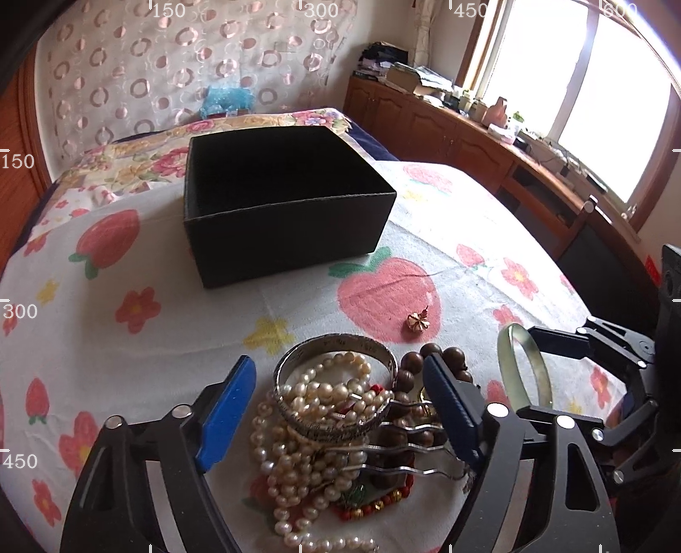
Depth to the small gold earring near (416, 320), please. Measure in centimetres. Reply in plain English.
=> I'd say 16.6cm.
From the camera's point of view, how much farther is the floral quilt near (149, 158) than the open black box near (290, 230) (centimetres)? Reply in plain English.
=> 59.9cm, approximately.
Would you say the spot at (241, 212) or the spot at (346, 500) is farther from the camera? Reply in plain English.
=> It would be the spot at (241, 212).
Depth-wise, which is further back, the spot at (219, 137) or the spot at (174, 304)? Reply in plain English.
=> The farther one is the spot at (219, 137).
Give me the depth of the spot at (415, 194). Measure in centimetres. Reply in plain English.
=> Estimated at 27.8cm.
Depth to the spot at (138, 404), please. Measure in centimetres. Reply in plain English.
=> Depth: 10.0cm.
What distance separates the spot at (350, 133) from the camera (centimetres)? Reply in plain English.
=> Maybe 108.4cm.
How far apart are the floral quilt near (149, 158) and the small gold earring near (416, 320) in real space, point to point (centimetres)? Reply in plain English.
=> Estimated: 113.6cm.
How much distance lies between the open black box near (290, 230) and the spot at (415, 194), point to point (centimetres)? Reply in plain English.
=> 19.3cm
